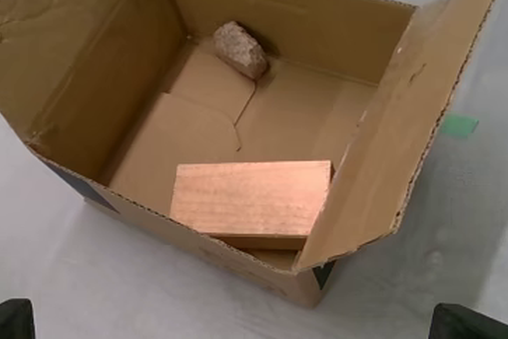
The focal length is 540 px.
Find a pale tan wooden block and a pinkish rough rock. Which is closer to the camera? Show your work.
Pale tan wooden block: at (252, 205), depth ≈ 41.5 cm
Pinkish rough rock: at (237, 46), depth ≈ 48.3 cm
Compare the depths: 41.5 < 48.3
Closer to the camera: pale tan wooden block
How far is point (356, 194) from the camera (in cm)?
30.2
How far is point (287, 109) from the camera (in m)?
0.481
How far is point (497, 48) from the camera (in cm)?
44.3
